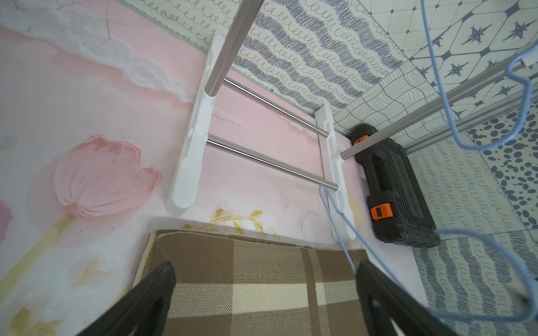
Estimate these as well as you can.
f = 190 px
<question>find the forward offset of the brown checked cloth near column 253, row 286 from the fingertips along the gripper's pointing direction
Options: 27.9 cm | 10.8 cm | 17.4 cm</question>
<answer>10.8 cm</answer>
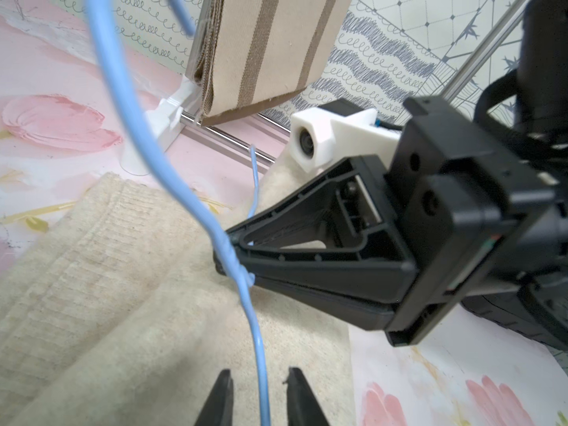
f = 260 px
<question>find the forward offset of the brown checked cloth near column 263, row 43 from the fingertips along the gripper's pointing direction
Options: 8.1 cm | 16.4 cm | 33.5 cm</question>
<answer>33.5 cm</answer>
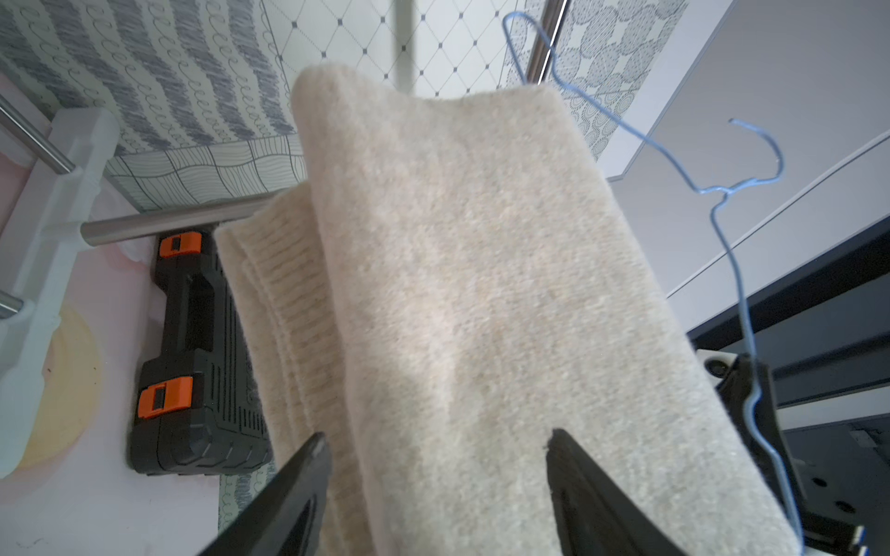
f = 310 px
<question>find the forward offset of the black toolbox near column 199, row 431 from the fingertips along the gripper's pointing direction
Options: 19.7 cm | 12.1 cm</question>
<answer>19.7 cm</answer>
